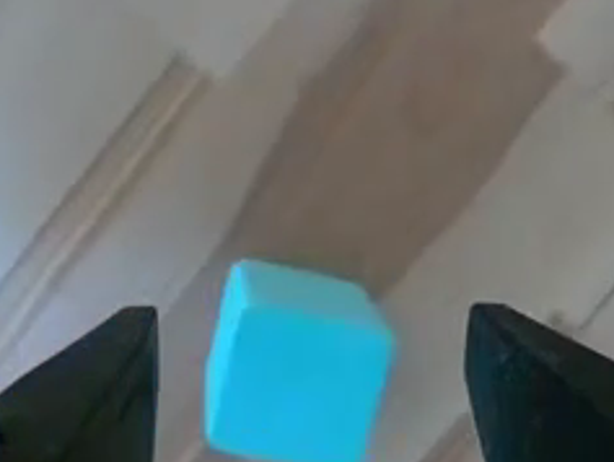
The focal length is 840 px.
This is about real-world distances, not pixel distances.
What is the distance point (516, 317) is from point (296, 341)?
0.06 m

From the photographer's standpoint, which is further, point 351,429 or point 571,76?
point 571,76

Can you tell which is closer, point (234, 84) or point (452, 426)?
point (234, 84)

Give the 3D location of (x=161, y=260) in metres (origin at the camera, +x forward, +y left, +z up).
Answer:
(0.176, 0.031, -0.006)

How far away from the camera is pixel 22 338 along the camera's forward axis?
17.6 cm

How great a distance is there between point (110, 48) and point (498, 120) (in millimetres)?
82

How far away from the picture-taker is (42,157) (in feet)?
0.55

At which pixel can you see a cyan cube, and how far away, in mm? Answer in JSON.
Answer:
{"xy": [296, 364], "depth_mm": 153}

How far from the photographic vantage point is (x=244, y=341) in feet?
0.49

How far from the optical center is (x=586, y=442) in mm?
79

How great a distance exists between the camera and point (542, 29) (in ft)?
0.58

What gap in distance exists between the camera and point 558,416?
8.4cm

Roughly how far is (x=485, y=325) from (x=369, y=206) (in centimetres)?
8.0

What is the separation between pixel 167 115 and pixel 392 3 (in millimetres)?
51

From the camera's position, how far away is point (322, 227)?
0.588 ft

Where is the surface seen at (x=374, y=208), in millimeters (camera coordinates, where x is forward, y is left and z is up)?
(180, -14, 5)

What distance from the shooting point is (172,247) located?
17.6 cm
